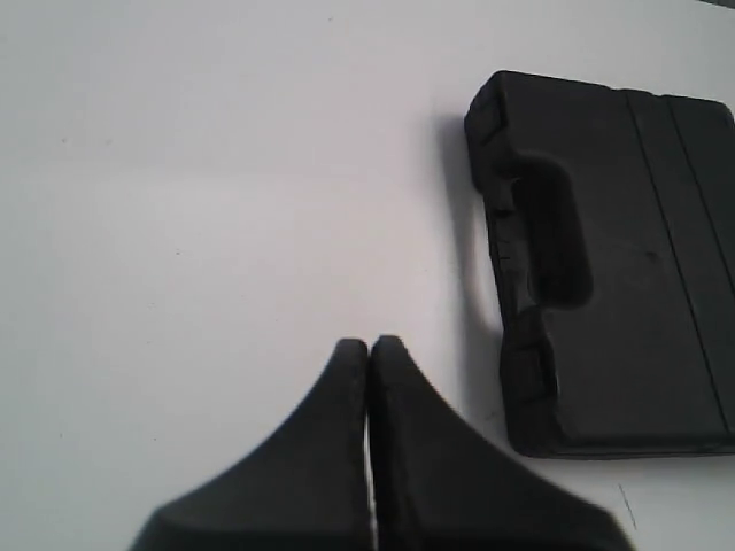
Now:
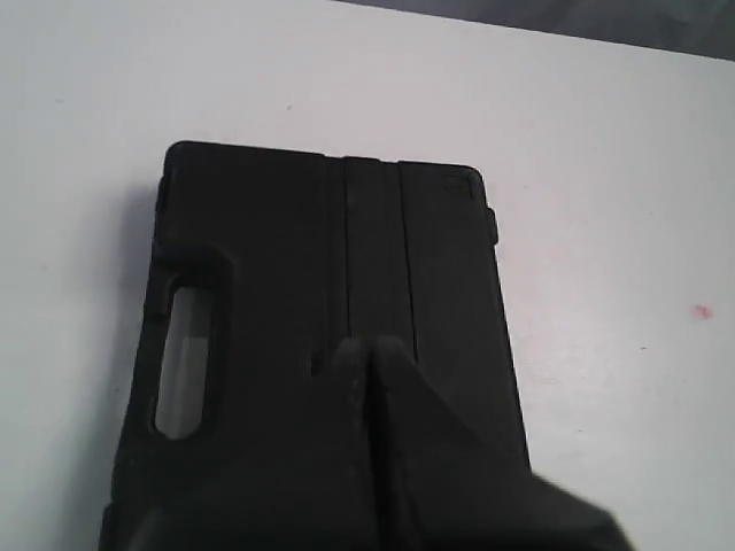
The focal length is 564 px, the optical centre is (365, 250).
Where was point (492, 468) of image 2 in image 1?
on the gripper
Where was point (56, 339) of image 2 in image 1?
[121, 207]
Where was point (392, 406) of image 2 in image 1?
on the gripper
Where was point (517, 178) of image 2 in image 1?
hidden
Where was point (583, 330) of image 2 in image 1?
hidden
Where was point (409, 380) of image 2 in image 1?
on the gripper
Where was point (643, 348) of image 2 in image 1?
hidden
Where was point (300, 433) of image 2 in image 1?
on the gripper
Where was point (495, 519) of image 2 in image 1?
on the gripper
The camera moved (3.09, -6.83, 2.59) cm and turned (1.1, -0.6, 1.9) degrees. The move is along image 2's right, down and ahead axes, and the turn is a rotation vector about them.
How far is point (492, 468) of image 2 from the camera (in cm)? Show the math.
Same point in image 1: it moves with the camera, so can't triangulate
Depth by eye ≈ 6.9 cm
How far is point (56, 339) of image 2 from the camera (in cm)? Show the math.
Same point in image 1: (121, 207)
Lens distortion: small
With the camera's turn undone = (121, 207) rotated by (-1.1, 0.6, -1.9) degrees = (127, 226)
Parallax in y = 226 - 339 = -113 px
Pixels from centre = 226 - 250 = -24 px
Depth = (focal length × move down - pixels from centre × move ahead) / parallax = (564 × (-6.83) - (-24) × 2.59) / (-113) = (-3852.12 - (-62.16)) / (-113) = -3789.96 / (-113) = 33.5 cm
